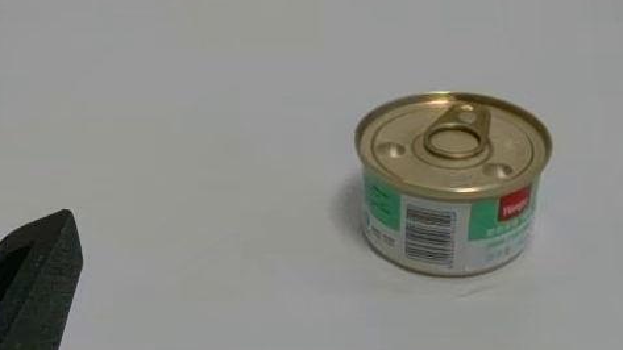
From this photo, how wide is the sealed tin can (metres)? Digits only.

0.062

So how far away from us is the sealed tin can in this picture (metres)? Digits only.

0.296

